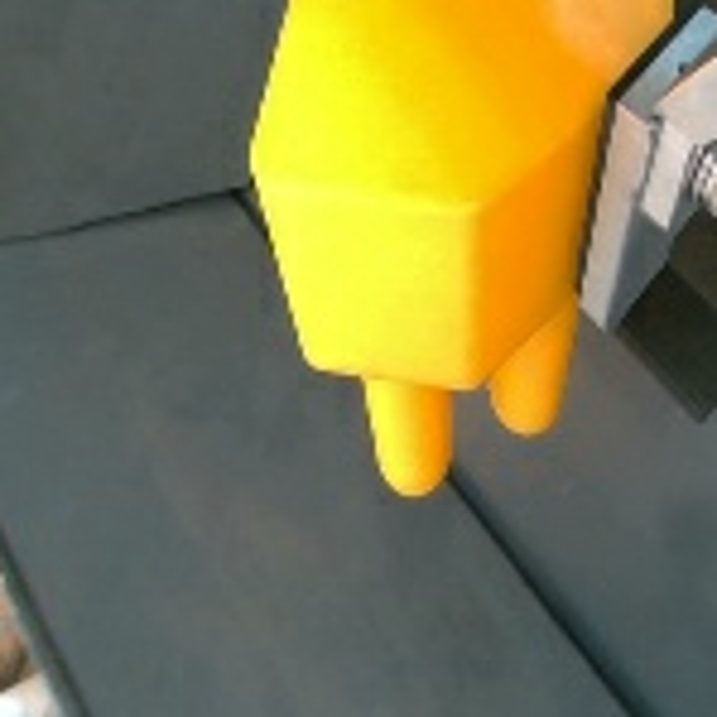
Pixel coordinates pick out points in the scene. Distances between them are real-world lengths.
Pixel [339, 84] lies at a distance from pixel [329, 21] of about 1.0 centimetres.
Pixel [108, 214] lies at a distance from pixel [21, 493] of about 14.4 centimetres.
Pixel [565, 473] lies at a distance from pixel [305, 406] of about 15.4 centimetres.
The range from the camera to pixel [151, 60] is 47.0 centimetres.
Pixel [339, 84] is at a depth of 11.1 centimetres.
From where the picture was taken, pixel [108, 214] is about 51.3 centimetres away.
The camera sees pixel [305, 406] at a depth of 45.3 centimetres.
In this image, the depth of pixel [329, 21] is roughly 11.6 centimetres.
